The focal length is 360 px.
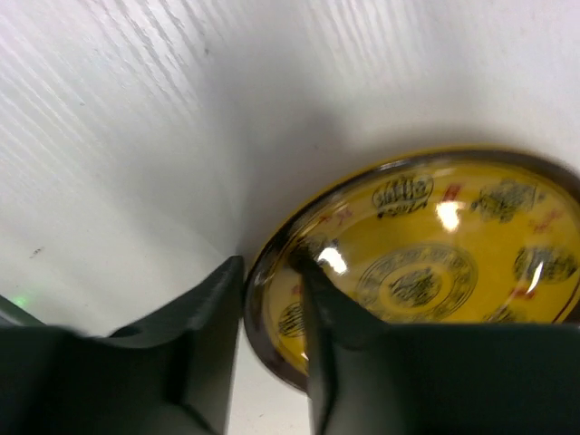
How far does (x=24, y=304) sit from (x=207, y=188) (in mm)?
107

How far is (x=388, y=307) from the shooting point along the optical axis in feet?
0.514

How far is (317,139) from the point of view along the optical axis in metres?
0.117

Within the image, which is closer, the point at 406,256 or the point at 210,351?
the point at 210,351

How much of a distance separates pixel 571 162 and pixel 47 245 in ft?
0.652

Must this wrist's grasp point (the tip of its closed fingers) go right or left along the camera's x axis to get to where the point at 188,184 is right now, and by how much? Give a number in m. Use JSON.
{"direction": "left", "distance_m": 0.029}

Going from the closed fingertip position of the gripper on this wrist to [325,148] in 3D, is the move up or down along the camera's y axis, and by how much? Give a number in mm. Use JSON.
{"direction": "up", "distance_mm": 42}

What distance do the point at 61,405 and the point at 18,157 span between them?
11.4cm

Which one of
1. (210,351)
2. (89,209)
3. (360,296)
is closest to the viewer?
(210,351)

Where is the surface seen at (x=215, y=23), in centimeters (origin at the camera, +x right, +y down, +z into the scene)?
(-2.0, -5.5, 9.6)

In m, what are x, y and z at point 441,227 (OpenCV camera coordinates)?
(0.060, 0.001, 0.135)

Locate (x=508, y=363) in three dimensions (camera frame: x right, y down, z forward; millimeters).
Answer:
(20, 13, 31)

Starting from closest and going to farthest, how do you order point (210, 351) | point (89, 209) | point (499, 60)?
1. point (210, 351)
2. point (499, 60)
3. point (89, 209)

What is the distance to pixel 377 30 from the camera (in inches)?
3.88

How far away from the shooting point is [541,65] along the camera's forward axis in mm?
106

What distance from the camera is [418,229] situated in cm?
13.5

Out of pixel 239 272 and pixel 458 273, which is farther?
pixel 458 273

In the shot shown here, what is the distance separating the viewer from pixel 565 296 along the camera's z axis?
0.153 metres

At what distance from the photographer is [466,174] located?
0.123 metres

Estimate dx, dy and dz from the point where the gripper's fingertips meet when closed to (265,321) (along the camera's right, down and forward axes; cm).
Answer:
(-0.3, 2.6, 0.4)

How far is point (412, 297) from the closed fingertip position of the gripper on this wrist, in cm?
6.3

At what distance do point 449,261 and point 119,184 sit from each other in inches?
5.15

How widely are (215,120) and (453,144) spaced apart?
8.0 centimetres

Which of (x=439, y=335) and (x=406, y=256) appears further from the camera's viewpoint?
(x=406, y=256)

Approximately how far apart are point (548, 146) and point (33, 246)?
195 millimetres

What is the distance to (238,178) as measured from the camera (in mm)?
124

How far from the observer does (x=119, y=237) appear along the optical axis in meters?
0.137
